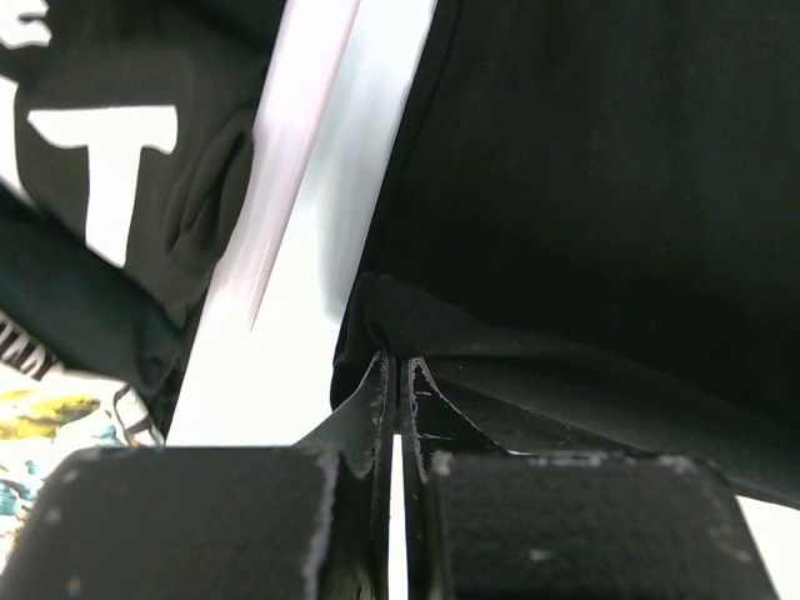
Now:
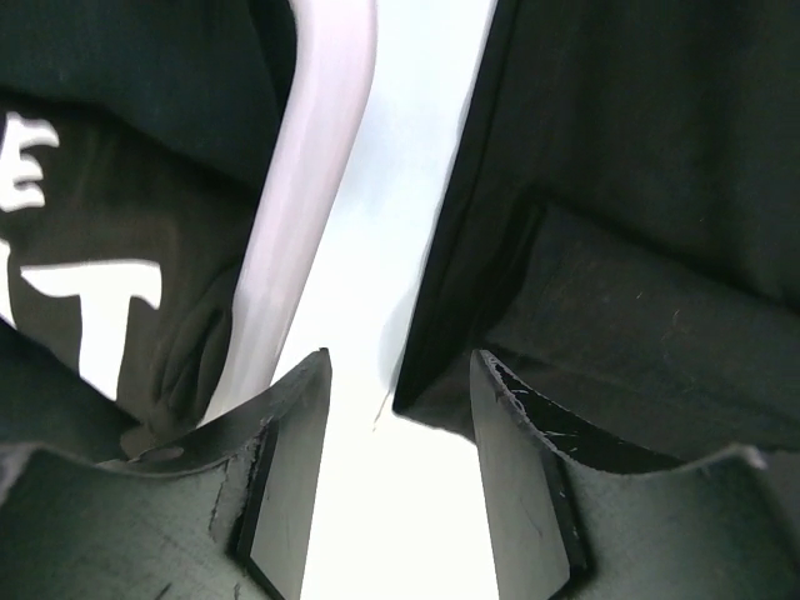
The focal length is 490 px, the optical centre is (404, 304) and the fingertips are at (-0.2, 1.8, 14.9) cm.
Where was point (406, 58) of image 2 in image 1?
out of view
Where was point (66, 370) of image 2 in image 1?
[71, 237]
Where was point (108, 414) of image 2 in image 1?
[115, 282]
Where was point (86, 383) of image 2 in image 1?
[92, 251]
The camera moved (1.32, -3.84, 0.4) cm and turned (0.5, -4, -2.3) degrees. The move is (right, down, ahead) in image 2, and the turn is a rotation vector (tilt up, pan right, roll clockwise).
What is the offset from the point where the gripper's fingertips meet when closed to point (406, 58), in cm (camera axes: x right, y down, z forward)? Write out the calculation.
In image 1: out of view, so can't triangulate
Depth: about 17.3 cm
Right of the camera = (x - centre x) * depth / focal length = (406 - 404) * 17.3 / 490 = 0.1 cm
Down from the camera = (y - centre y) * depth / focal length = (58 - 304) * 17.3 / 490 = -8.7 cm
From the fingertips = (right, down, depth) - fingertips = (0.1, -8.7, 17.3) - (-0.2, 1.8, 14.9) = (0.3, -10.5, 2.4) cm
Between the fingers? no
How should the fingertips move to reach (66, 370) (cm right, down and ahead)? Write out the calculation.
In image 1: (71, 237)
Lens distortion: small
Corrected for the turn = (71, 237) rotated by (-0.5, 4, 2.3) degrees = (122, 232)
Parallax in y = 232 - 370 = -138 px
Pixels from centre = 232 - 304 = -72 px
Depth = (focal length * move down - pixels from centre * move ahead) / parallax = (490 * (-3.84) - (-72) * 0.4) / (-138) = (-1881.6 - (-28.8)) / (-138) = -1852.8 / (-138) = 13.4 cm
Right of the camera: about -9.4 cm
Down from the camera: about 1.8 cm
From the fingertips = (right, down, depth) - fingertips = (-9.4, 1.8, 13.4) - (-0.2, 1.8, 14.9) = (-9.2, 0.0, -1.5) cm
Between the fingers? no
